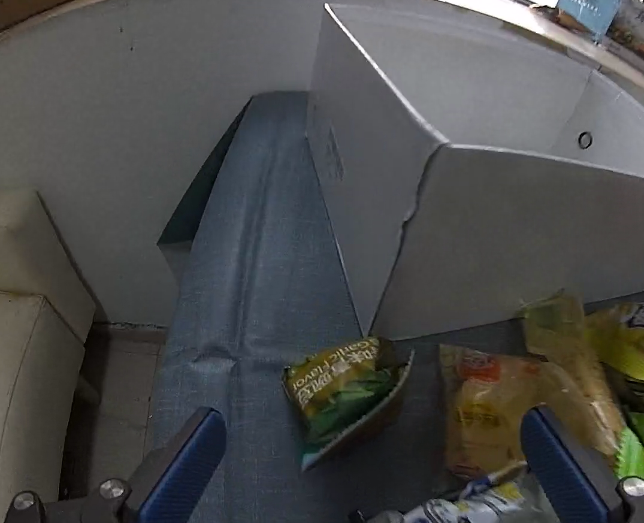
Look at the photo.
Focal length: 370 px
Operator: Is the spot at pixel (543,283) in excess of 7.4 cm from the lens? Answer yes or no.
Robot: yes
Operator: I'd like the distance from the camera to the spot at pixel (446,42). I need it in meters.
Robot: 0.252 m
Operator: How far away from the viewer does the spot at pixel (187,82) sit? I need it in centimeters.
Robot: 36.0 cm
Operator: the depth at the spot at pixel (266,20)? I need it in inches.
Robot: 12.2 in
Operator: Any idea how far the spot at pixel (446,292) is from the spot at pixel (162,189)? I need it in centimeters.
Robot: 43.6 cm
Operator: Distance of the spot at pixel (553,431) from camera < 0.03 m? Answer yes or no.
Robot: no
